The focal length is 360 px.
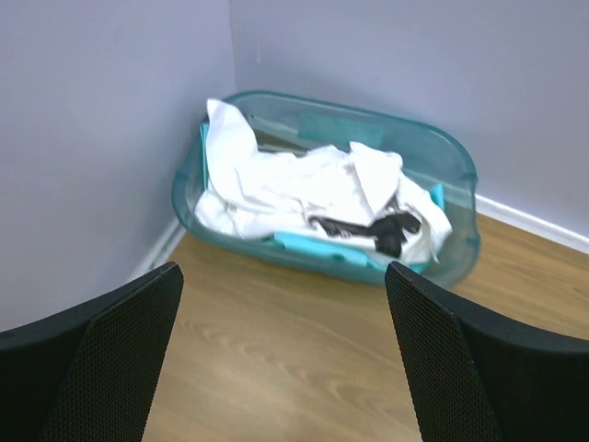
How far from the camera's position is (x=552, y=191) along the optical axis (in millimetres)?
495

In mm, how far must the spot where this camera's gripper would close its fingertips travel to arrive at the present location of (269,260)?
282

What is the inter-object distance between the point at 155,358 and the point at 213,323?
31.8cm

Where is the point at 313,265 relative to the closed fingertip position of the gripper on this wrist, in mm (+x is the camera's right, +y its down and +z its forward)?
(24, 24, 233)

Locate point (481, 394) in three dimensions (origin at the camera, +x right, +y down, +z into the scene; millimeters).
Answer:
(38, 35, 73)

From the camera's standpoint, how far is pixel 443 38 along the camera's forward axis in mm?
399

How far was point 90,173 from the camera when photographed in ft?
1.16

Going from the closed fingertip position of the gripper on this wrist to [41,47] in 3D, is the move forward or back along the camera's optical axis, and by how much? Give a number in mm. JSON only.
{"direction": "forward", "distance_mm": 114}

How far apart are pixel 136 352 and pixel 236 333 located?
328mm

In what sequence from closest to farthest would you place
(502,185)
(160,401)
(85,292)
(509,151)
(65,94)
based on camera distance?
(65,94)
(160,401)
(85,292)
(509,151)
(502,185)

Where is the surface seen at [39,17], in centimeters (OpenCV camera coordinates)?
(-18.2, -14.7, 25.3)

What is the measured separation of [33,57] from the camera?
10.22 inches

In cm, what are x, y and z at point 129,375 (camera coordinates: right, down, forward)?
(-4.9, 4.4, 10.4)

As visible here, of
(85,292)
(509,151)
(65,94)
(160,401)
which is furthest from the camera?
(509,151)

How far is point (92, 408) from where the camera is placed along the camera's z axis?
0.09 meters

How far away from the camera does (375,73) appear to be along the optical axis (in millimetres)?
468

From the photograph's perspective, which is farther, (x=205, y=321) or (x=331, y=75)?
(x=331, y=75)

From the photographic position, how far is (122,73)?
34.3 centimetres

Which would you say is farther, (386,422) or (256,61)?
(256,61)

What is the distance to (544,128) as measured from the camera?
1.416 ft

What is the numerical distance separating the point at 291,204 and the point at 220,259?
12.1 centimetres

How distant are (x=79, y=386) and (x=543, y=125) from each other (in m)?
0.52

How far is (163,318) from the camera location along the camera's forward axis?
129 mm

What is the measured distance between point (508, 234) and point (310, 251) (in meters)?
0.32

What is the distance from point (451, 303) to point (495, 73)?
0.41 m

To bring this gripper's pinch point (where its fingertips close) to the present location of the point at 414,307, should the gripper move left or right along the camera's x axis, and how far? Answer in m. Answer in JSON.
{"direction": "right", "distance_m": 0.044}

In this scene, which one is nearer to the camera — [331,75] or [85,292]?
[85,292]
